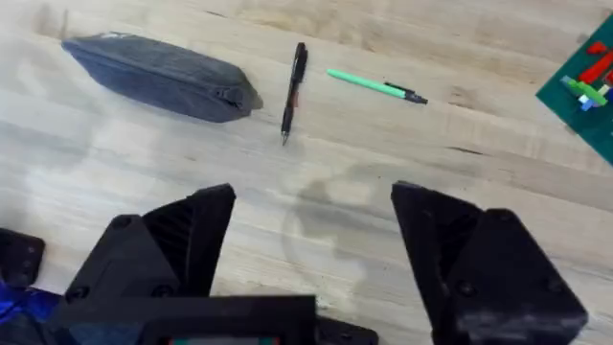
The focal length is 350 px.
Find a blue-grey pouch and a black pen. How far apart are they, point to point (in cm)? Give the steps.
Blue-grey pouch: at (179, 80), depth: about 41.8 cm
Black pen: at (301, 57), depth: about 49.1 cm
Gap across the image: about 15.2 cm
Depth gap = 49.1 - 41.8 = 7.3 cm
Total distance = sqrt(gap across the image^2 + depth gap^2) = sqrt(15.2^2 + 7.3^2) = 16.9 cm
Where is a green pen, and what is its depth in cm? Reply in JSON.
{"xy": [390, 89], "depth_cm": 48.6}
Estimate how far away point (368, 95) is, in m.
0.494
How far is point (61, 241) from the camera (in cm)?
50.9
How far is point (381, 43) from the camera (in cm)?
49.4
